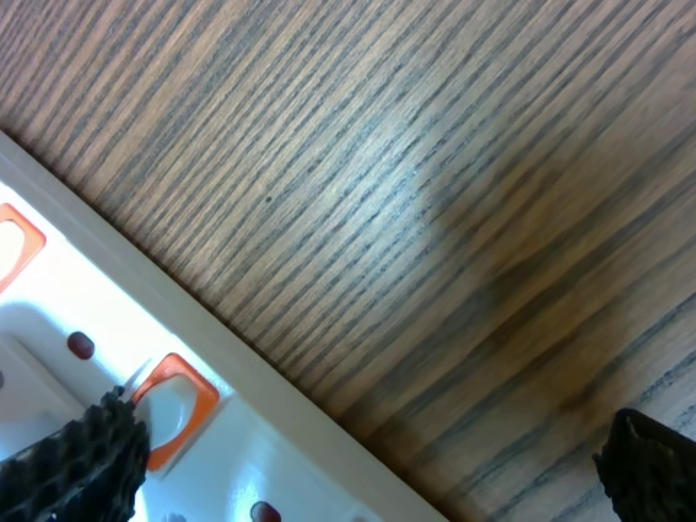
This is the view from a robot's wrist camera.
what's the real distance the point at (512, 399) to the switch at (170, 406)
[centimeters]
7.6
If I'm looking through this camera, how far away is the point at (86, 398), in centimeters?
10.5
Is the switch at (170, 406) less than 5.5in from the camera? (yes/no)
yes
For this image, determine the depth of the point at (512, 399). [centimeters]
10.5
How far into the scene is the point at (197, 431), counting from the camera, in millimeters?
103
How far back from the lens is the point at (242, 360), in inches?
4.5
